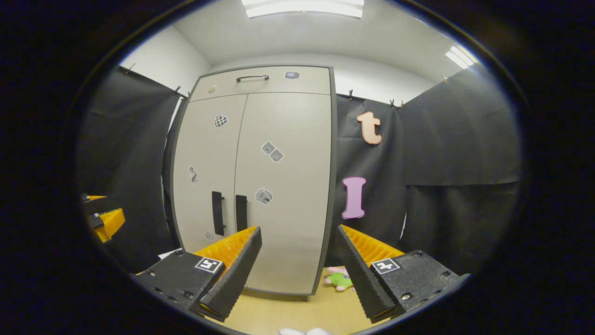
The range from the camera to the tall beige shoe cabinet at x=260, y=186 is 37.6 cm.
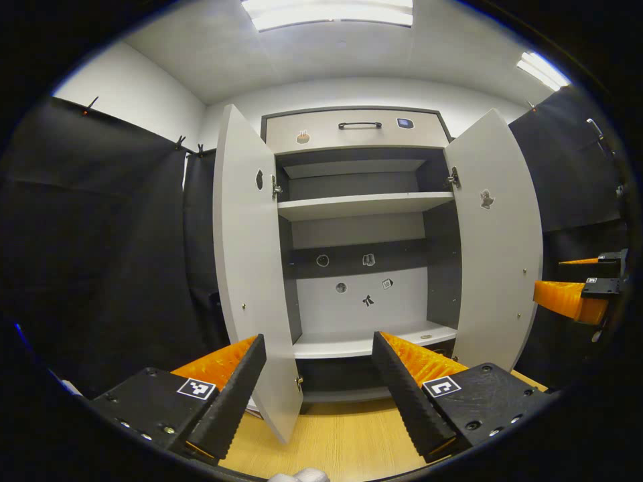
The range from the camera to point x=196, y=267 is 100.0 cm.
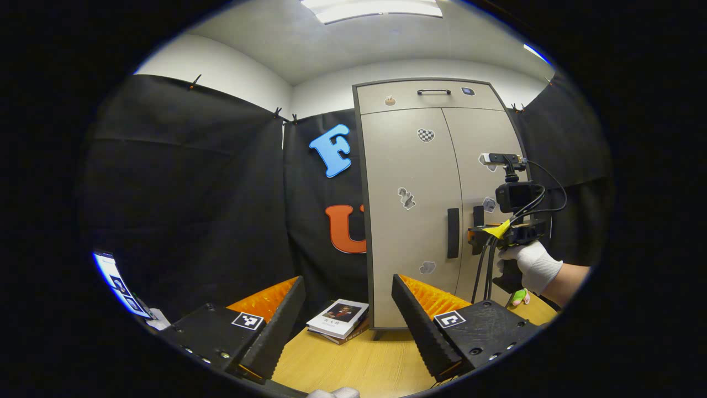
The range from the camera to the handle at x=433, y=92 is 41.3 cm.
